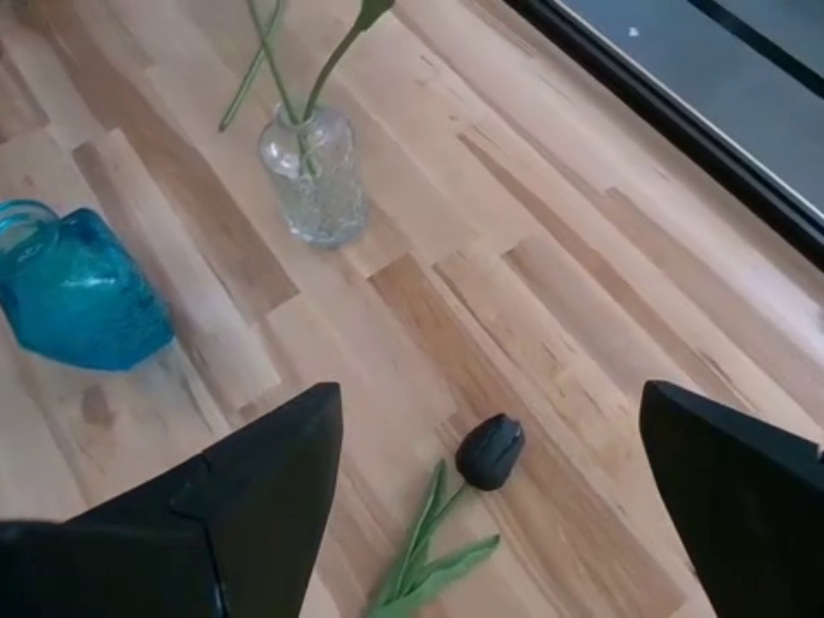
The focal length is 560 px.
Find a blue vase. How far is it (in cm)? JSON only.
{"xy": [83, 308], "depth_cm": 30.5}
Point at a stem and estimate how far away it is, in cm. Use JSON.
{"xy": [354, 31], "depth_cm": 27.8}
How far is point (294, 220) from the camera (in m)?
0.401
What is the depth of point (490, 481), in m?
0.332
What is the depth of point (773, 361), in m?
0.387
